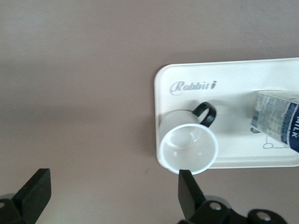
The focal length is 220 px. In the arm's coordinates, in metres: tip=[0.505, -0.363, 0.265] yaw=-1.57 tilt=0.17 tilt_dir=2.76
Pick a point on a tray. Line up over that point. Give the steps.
Tray: at (238, 82)
Where the gripper would land: (131, 97)
Error right in the picture ≈ 0.203 m
Error up in the picture ≈ 0.029 m
Picture right, in the arm's axes = (cos(yaw), sin(yaw)) = (cos(-1.57), sin(-1.57)) = (0.001, -1.000)
Picture up, in the arm's axes = (-sin(yaw), cos(yaw)) = (1.000, 0.001)
Move = error right × picture right + error up × picture up = 0.203 × (0.001, -1.000) + 0.029 × (1.000, 0.001) = (0.029, -0.203) m
New position = tip + move = (0.505, -0.363) + (0.029, -0.203) = (0.534, -0.566) m
Length of the move = √(0.029² + (-0.203)²) = 0.205 m
Lined up to begin with (within 0.02 m)? 0.205 ≥ 0.02, so no
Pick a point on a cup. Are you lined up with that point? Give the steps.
Cup: at (189, 149)
Where the gripper would land: (131, 97)
Error right in the picture ≈ 0.117 m
Error up in the picture ≈ -0.107 m
Picture right, in the arm's axes = (cos(yaw), sin(yaw)) = (cos(-1.57), sin(-1.57)) = (0.001, -1.000)
Picture up, in the arm's axes = (-sin(yaw), cos(yaw)) = (1.000, 0.001)
Move = error right × picture right + error up × picture up = 0.117 × (0.001, -1.000) + (-0.107) × (1.000, 0.001) = (-0.107, -0.117) m
New position = tip + move = (0.505, -0.363) + (-0.107, -0.117) = (0.398, -0.480) m
Length of the move = √((-0.107)² + (-0.117)²) = 0.159 m
Lined up (within 0.02 m)? 0.159 ≥ 0.02, so no
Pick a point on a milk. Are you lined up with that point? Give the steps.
Milk: at (283, 125)
Where the gripper would land: (131, 97)
Error right in the picture ≈ 0.232 m
Error up in the picture ≈ -0.020 m
Picture right, in the arm's axes = (cos(yaw), sin(yaw)) = (cos(-1.57), sin(-1.57)) = (0.001, -1.000)
Picture up, in the arm's axes = (-sin(yaw), cos(yaw)) = (1.000, 0.001)
Move = error right × picture right + error up × picture up = 0.232 × (0.001, -1.000) + (-0.020) × (1.000, 0.001) = (-0.020, -0.232) m
New position = tip + move = (0.505, -0.363) + (-0.020, -0.232) = (0.485, -0.595) m
Length of the move = √((-0.020)² + (-0.232)²) = 0.233 m
Lined up (within 0.02 m)? 0.233 ≥ 0.02, so no
